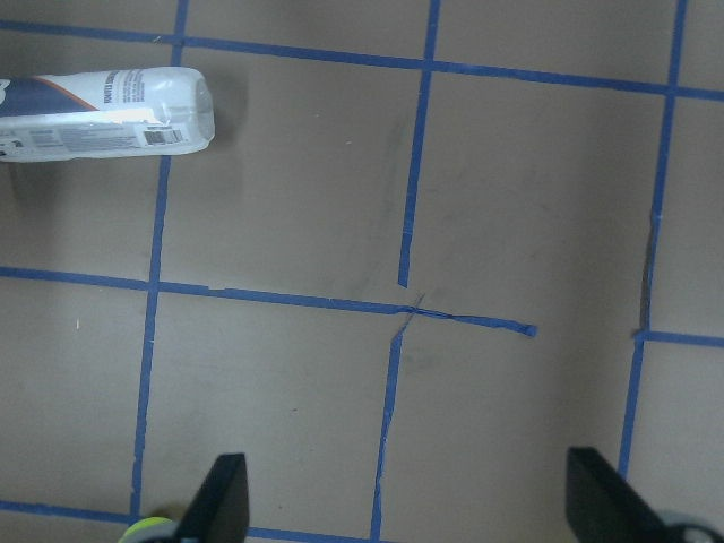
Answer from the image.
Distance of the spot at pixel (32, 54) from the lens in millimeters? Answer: 510 mm.
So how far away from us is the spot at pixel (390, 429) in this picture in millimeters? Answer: 521 mm.
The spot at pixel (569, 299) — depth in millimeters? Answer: 513 mm.
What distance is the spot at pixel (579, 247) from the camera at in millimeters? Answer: 511 mm.
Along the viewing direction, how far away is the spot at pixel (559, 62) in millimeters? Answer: 503 mm.
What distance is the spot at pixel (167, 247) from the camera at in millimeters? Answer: 516 mm.
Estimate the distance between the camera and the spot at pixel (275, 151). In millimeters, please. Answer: 510 mm.
